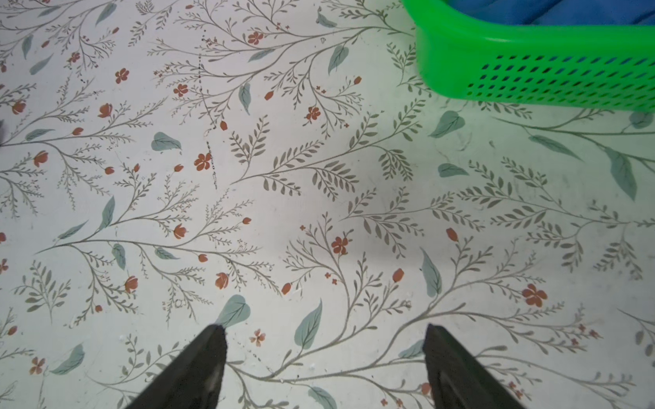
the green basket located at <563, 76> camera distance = 166 mm.
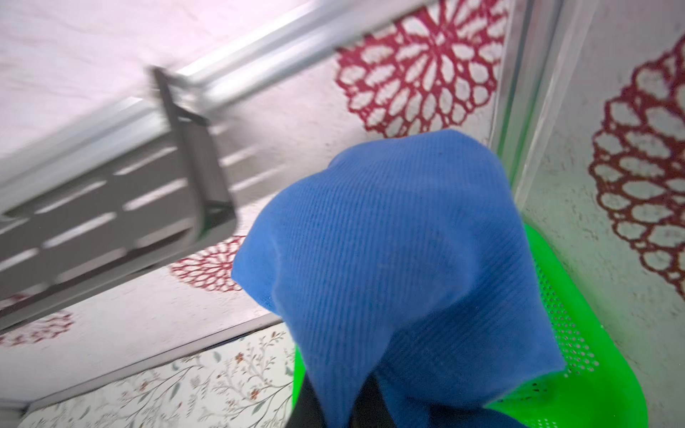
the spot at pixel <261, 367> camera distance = 457 mm.
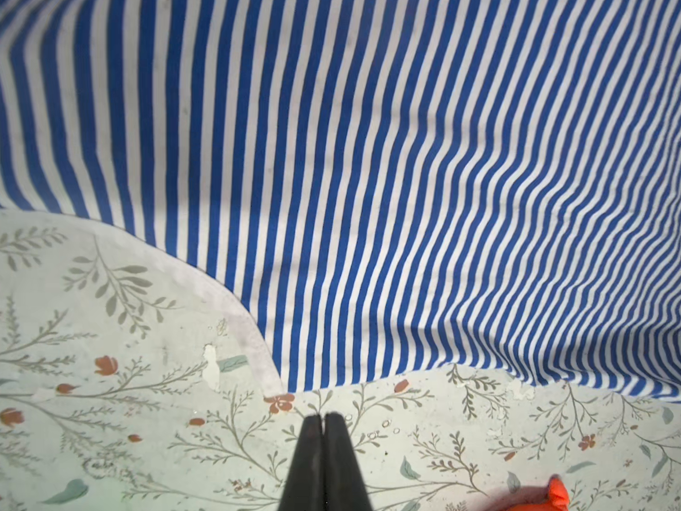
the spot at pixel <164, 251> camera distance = 149 mm.
